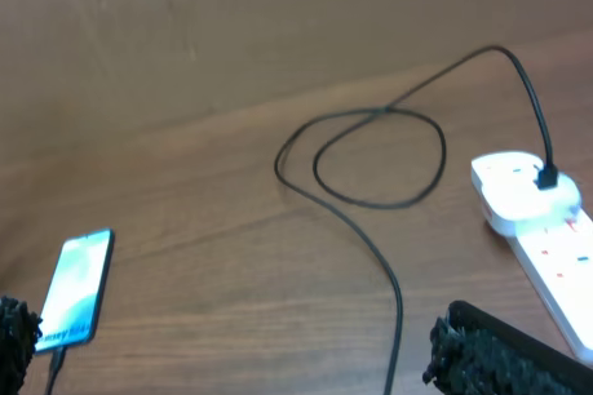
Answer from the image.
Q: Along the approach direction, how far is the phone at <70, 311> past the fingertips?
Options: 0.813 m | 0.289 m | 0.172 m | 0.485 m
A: 0.289 m
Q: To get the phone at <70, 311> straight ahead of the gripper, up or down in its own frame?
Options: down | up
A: down
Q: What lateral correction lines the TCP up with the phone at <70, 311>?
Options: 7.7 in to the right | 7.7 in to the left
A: 7.7 in to the left
